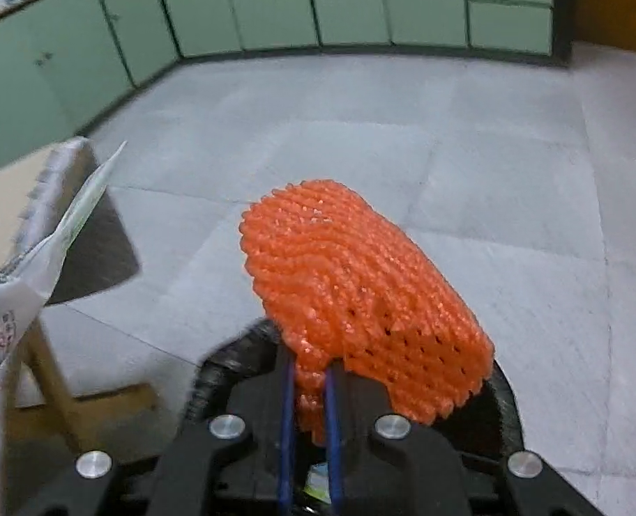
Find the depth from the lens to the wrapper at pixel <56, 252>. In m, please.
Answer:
0.15 m
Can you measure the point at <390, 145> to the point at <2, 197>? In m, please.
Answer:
1.07 m
